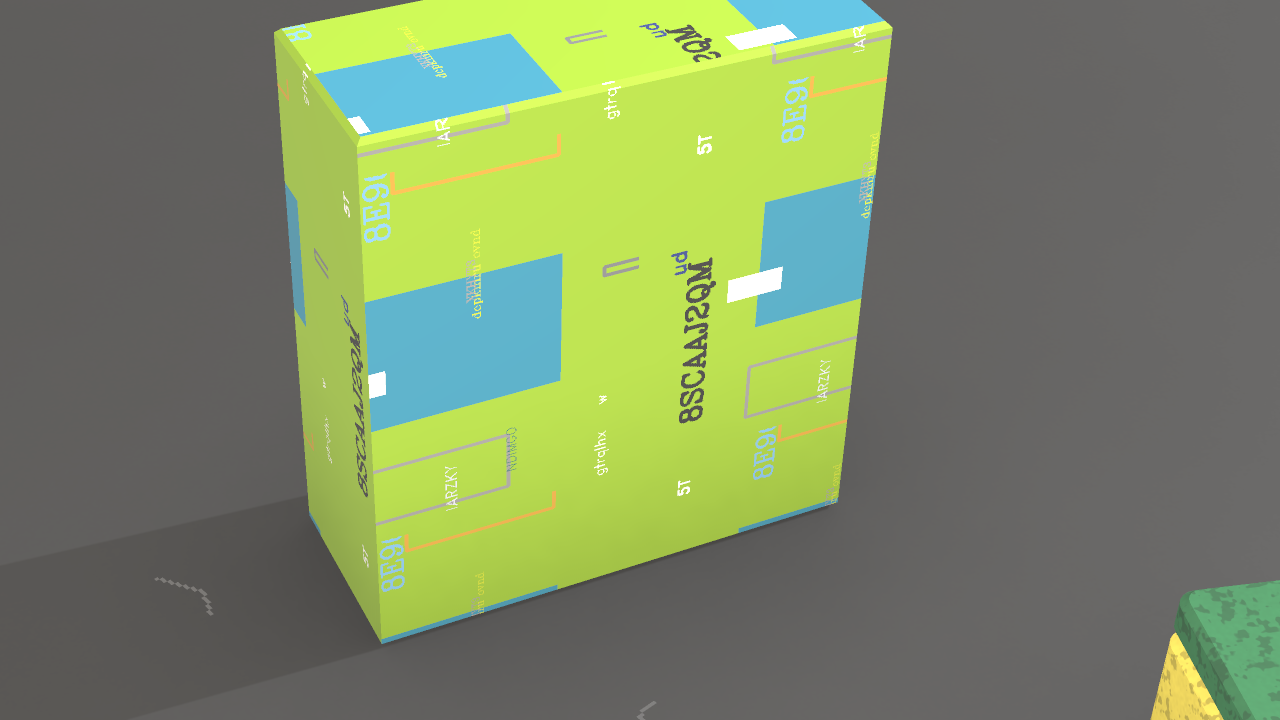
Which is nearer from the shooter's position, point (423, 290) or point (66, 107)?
point (423, 290)

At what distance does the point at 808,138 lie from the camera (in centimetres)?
30.4

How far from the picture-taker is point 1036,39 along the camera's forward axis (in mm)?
472

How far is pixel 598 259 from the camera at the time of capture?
0.982 ft

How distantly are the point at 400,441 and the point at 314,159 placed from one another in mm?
40

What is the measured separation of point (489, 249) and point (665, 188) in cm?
2.6

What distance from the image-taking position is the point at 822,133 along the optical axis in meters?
0.305

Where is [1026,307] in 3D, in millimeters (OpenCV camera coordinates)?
(68, -9, 395)

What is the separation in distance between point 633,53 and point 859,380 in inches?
4.09

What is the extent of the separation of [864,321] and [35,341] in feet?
0.465

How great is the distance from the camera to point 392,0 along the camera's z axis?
476 mm

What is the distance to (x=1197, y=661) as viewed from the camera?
0.283 m

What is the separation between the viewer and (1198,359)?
385mm

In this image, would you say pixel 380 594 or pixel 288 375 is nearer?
pixel 380 594

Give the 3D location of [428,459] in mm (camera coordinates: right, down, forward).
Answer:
(-29, 14, 306)

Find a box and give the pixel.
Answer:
(571, 281)

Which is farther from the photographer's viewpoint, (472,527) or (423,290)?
(472,527)

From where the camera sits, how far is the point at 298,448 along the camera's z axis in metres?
0.358
